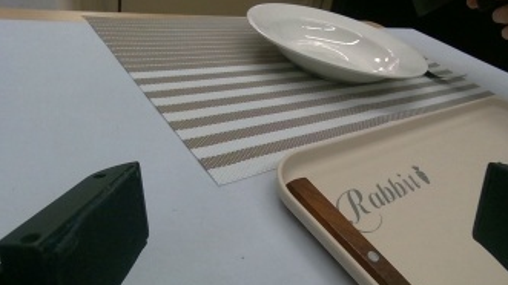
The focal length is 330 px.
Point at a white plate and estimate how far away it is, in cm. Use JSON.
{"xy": [347, 51], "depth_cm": 44.1}
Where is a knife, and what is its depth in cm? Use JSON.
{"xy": [359, 248], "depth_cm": 16.5}
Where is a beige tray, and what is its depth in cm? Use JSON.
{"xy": [427, 155], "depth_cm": 27.9}
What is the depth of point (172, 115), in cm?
24.5
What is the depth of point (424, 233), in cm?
20.3
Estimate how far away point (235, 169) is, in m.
0.213
